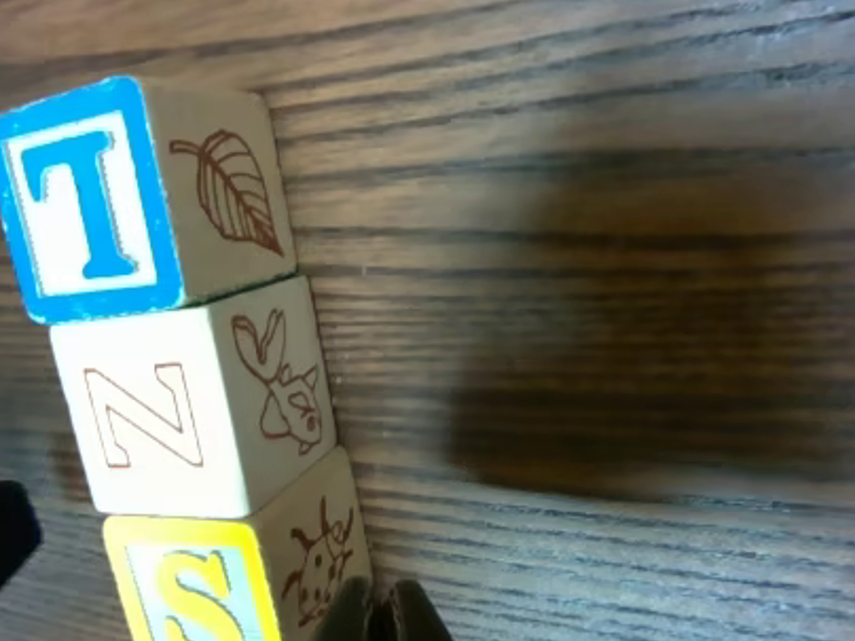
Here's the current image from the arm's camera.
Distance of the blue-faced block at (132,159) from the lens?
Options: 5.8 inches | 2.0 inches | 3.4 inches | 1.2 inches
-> 3.4 inches
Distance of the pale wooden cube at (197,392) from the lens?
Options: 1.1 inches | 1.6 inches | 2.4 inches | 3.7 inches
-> 3.7 inches
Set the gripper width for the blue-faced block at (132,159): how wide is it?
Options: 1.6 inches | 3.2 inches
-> 1.6 inches
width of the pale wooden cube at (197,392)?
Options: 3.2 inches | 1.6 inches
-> 1.6 inches
